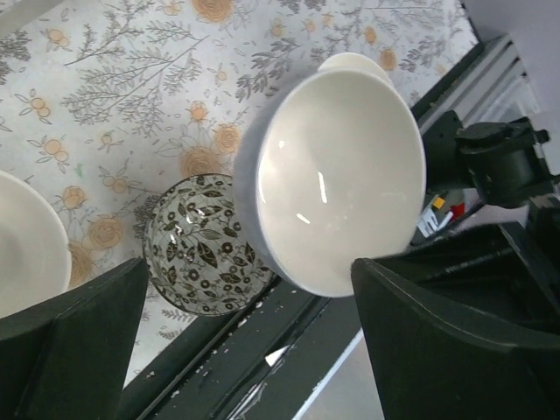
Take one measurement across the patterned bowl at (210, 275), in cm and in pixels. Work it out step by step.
True span ≈ 11.3 cm
Opposite edges: (173, 186), (225, 313)
Span in pixels = sqrt((225 - 173)^2 + (313 - 186)^2) = 137 px
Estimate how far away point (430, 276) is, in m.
0.18
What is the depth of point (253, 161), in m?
0.17
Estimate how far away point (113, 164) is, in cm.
32.9
